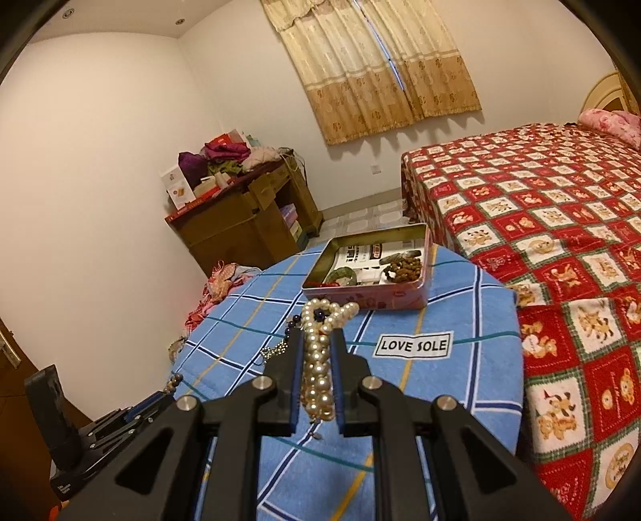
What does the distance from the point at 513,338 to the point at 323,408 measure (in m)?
0.22

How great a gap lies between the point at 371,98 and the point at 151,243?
1.98 m

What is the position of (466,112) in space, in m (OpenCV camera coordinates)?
(1.374, -1.442, 1.521)

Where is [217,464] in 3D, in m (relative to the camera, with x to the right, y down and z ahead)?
(-0.024, 0.047, 0.043)

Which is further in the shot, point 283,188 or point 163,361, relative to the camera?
point 283,188

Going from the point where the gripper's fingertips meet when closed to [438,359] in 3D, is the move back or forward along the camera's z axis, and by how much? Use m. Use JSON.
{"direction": "forward", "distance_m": 0.106}

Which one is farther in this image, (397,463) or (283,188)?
(283,188)

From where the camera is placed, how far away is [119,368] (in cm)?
84.9

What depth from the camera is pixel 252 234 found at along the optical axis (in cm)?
134.1

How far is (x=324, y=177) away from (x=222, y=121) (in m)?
1.19

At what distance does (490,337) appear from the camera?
20.7cm

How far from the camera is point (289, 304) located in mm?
457

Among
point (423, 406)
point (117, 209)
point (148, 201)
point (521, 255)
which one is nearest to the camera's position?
point (423, 406)

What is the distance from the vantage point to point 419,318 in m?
0.30

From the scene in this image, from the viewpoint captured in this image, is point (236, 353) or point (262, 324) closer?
point (236, 353)

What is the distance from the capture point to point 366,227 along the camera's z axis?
197.0 centimetres

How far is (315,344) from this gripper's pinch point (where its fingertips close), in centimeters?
1.1

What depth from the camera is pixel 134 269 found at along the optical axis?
1.08 m

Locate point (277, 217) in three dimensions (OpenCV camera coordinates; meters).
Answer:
(-0.229, -0.356, 1.515)

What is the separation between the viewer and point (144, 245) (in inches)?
45.62

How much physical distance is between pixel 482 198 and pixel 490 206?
0.05m

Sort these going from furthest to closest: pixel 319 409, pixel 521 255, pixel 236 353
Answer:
1. pixel 236 353
2. pixel 521 255
3. pixel 319 409

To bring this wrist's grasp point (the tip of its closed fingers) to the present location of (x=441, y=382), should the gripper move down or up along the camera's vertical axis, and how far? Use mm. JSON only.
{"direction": "down", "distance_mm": 76}

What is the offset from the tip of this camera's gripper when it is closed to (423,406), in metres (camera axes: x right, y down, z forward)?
(0.036, 0.008, -0.061)

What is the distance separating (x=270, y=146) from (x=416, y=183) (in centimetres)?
166.5

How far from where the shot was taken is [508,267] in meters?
0.29

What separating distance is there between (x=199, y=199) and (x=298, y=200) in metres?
0.95
